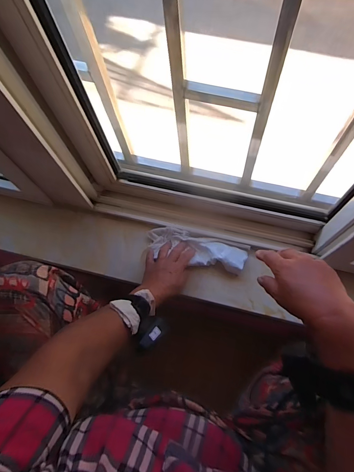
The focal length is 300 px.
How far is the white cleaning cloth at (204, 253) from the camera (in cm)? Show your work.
Opposite edges: (147, 236), (246, 260)
Physical size ≈ 23.0 cm
Size in the image = √((246 - 147)² + (260 - 236)²) = 102 px
Distance = focal length × physical size / size in the image = 300 × 23.0 / 102 = 67.6 cm
